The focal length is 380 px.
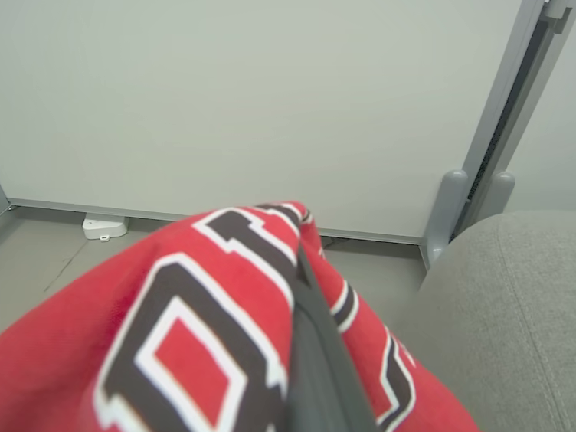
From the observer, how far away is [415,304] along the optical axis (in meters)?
0.51

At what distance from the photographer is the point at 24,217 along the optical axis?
2.839ft

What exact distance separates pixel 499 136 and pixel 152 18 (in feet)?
1.87

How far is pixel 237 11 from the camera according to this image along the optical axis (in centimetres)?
52.0

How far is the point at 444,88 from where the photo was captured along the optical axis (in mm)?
564

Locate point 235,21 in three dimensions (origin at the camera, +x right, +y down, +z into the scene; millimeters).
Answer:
(-76, -283, 530)

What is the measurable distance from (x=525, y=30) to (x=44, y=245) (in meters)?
0.97

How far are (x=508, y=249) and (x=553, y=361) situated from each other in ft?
0.41

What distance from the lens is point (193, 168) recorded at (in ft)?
2.29

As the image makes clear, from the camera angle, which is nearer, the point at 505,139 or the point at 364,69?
the point at 364,69

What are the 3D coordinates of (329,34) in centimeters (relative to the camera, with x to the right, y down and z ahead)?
(5.9, -26.0, 53.0)

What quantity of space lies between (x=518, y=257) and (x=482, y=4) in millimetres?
347

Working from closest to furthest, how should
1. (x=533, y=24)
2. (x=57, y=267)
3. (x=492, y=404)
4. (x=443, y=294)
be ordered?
(x=492, y=404) → (x=443, y=294) → (x=533, y=24) → (x=57, y=267)

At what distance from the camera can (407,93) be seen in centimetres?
57.5

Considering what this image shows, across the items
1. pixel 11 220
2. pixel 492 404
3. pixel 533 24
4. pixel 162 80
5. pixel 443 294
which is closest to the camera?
pixel 492 404

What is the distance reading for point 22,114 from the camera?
2.161 ft

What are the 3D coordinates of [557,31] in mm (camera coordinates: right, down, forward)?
(363, -249, 502)

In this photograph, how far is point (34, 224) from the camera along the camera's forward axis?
846 mm

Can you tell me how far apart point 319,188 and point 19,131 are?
58.8 cm

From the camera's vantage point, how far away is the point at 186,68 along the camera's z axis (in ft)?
1.90

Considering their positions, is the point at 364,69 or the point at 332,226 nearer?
the point at 364,69

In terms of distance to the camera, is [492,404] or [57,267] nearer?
[492,404]

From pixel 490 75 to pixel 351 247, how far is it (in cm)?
43.0
